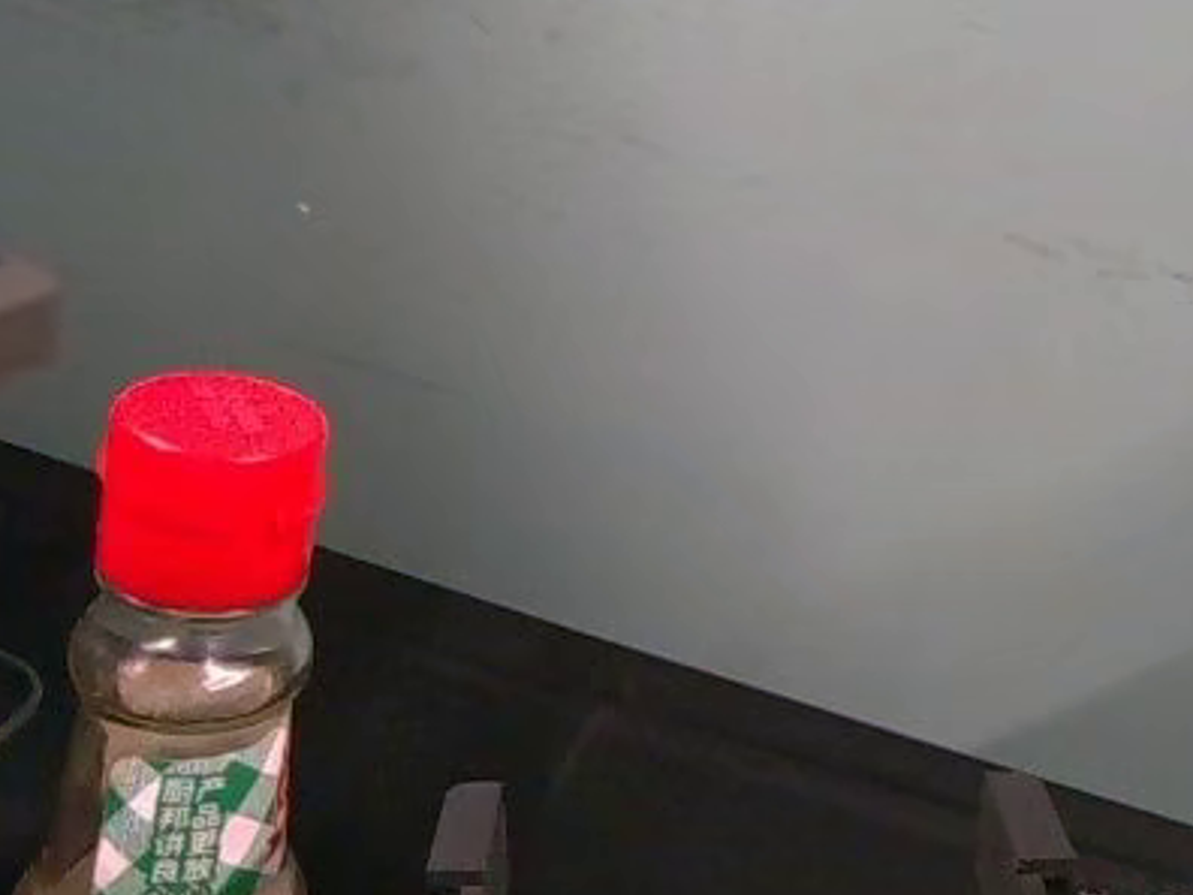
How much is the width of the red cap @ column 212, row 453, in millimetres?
30 mm
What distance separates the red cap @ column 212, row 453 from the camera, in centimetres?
16.4 cm
